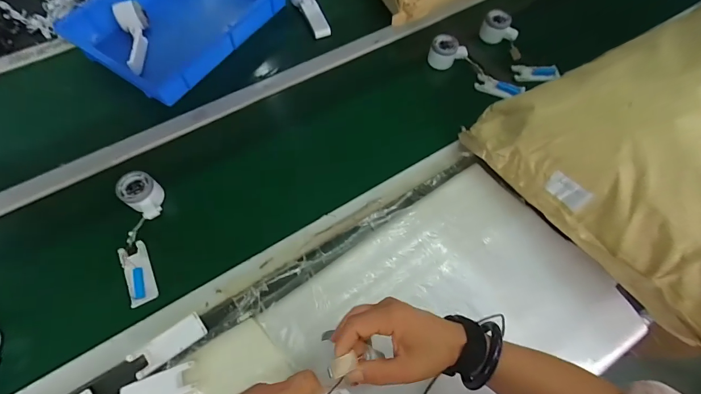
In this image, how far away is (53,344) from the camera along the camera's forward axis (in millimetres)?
568

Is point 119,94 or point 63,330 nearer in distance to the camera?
point 63,330

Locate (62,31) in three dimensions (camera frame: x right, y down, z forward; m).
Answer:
(-0.606, -0.348, 0.707)

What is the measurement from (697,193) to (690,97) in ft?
0.43

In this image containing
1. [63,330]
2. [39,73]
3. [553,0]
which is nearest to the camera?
[63,330]

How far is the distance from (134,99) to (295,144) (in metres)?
0.38

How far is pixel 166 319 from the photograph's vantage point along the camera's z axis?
52.7 cm

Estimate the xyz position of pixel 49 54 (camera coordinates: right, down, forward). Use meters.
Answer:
(-0.670, -0.318, 0.748)

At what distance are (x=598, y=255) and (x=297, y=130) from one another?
25.94 inches

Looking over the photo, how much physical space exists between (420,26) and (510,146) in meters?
0.43

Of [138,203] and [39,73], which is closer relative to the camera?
[138,203]

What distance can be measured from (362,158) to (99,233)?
1.862ft

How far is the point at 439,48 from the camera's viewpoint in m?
0.74

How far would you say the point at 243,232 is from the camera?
83.6cm

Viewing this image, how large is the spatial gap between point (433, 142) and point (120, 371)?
0.64m

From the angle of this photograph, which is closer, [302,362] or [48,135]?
[302,362]

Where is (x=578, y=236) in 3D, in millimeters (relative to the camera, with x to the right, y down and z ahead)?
(348, 60, 514)

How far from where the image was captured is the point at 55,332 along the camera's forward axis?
584 mm

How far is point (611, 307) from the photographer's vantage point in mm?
574

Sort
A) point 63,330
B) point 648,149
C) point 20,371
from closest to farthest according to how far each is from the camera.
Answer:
point 648,149
point 20,371
point 63,330

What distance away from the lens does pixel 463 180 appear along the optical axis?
64.1cm

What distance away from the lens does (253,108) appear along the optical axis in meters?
0.84

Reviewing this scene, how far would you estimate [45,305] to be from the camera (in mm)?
600
